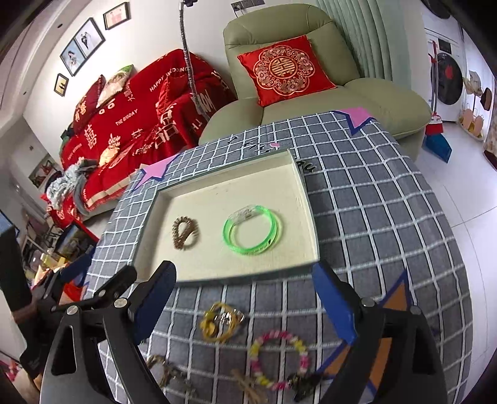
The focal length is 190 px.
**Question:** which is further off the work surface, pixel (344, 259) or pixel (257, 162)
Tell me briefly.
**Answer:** The one that's higher is pixel (257, 162).

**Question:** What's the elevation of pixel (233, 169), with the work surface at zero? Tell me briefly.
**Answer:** Relative to the work surface, the height of pixel (233, 169) is 2.0 centimeters.

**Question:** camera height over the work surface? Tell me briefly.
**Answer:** The lens's height over the work surface is 22.1 centimeters.

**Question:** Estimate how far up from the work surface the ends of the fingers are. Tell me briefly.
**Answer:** The tool tip's height over the work surface is 10.5 centimeters.

